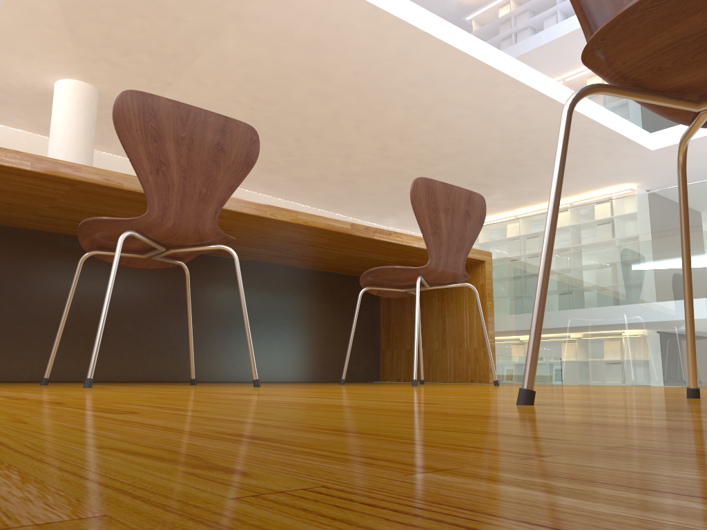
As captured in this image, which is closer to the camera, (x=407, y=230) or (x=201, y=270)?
(x=201, y=270)

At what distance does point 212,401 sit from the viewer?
638mm

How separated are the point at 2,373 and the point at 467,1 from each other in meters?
11.6

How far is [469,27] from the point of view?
12.8 meters

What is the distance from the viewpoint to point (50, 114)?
23.1 ft

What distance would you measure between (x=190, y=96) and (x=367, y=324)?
4.41 meters

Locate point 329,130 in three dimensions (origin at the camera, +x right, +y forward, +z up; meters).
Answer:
(-0.29, 7.45, 1.63)

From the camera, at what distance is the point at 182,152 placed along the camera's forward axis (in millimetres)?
1499

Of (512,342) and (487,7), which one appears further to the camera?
(487,7)

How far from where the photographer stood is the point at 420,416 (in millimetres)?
426

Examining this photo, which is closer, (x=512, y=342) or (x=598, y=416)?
(x=598, y=416)

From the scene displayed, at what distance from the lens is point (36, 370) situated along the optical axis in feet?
7.30

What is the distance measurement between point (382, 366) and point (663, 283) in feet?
4.81

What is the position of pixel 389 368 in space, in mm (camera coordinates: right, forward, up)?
(191, 3234, -545)

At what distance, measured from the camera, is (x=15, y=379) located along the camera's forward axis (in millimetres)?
2178

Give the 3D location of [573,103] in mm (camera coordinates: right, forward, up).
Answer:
(246, 686, 181)

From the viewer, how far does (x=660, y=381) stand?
2.33 m

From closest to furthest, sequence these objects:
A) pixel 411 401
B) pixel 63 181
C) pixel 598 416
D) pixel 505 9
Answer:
pixel 598 416 → pixel 411 401 → pixel 63 181 → pixel 505 9

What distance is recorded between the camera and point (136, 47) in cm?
573

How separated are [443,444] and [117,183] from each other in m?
1.71

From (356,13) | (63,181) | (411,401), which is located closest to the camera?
(411,401)

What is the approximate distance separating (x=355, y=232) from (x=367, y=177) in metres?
6.64

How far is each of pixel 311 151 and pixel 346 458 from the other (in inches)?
315
